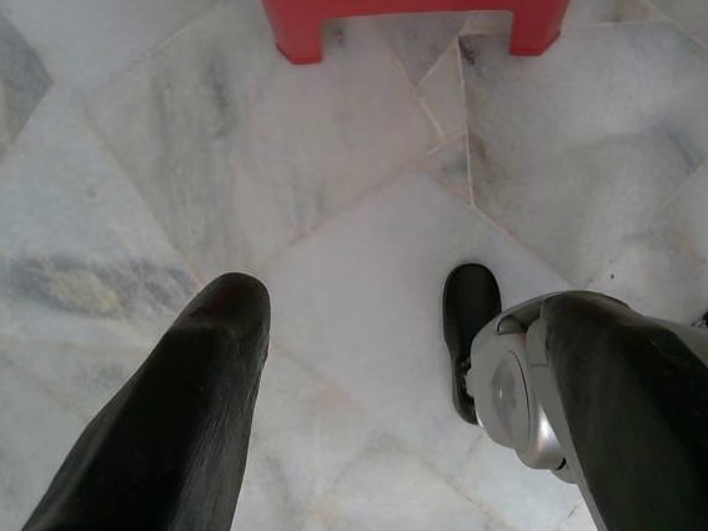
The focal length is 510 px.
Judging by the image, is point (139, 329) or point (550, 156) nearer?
point (550, 156)

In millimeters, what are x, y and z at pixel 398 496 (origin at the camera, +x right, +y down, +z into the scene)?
(57, 294, 636)

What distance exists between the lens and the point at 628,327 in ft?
0.26

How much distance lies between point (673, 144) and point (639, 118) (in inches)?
2.01

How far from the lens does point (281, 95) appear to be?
64.4 cm

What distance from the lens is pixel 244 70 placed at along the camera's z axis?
0.65 metres

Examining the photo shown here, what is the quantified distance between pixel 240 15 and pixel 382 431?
1.819ft

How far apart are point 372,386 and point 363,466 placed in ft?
0.34

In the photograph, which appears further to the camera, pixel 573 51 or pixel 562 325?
pixel 573 51

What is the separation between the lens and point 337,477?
0.65 meters

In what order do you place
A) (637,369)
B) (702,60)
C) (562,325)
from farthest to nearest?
(702,60)
(562,325)
(637,369)

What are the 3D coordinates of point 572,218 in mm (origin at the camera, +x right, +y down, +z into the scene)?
(265, -58, 609)

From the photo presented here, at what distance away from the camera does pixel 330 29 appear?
63.4 centimetres

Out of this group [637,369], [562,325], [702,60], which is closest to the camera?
[637,369]

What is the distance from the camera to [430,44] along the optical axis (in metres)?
0.62

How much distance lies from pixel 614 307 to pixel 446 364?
55.2 centimetres

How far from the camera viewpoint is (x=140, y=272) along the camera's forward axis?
0.67m

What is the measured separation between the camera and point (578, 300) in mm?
97

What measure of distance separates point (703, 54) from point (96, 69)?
755mm

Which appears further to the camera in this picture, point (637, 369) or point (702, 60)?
point (702, 60)

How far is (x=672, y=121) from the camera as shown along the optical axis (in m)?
0.60

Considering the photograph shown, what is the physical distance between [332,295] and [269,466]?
0.785ft

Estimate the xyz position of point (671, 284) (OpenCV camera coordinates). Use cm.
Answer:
(38.4, 2.3, 60.0)
